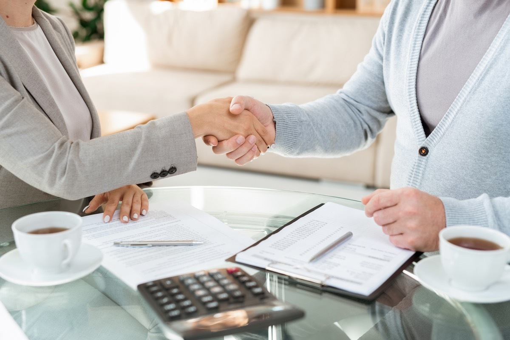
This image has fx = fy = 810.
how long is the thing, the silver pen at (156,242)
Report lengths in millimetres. 135
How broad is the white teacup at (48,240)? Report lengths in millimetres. 88
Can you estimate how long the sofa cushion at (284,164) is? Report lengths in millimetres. 698
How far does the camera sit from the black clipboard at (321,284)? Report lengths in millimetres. 1101
